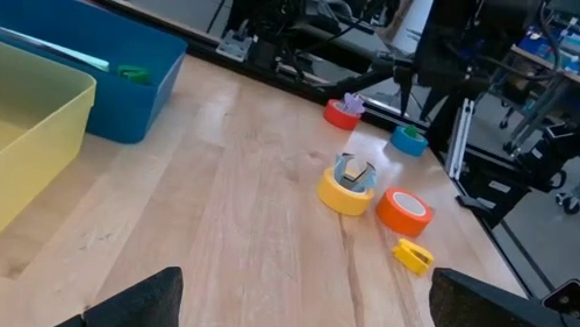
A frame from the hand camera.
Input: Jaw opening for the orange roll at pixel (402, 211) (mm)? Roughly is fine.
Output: 57
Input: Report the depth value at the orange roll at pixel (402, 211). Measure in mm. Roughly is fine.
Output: 424
